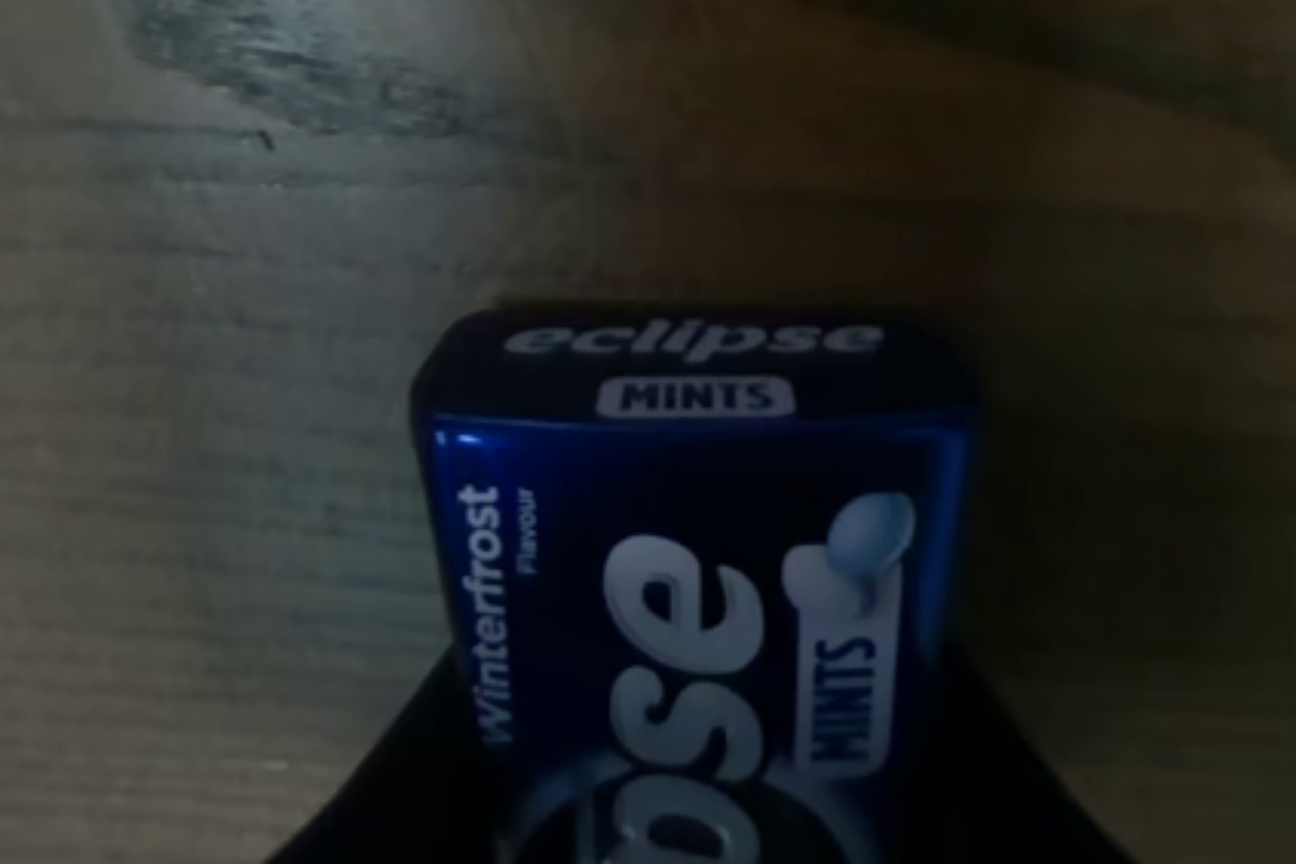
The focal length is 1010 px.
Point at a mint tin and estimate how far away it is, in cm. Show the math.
Location: (700, 589)
Opposite edges: (445, 585), (951, 585)
Size in pixels = 951 - 445 = 506 px
Actual size ≈ 3.4 cm
Distance = focal length × actual size / size in pixels = 1010 × 3.4 / 506 = 6.8 cm
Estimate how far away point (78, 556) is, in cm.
9.1
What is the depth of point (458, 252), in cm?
8.2
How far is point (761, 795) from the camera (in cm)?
7.0
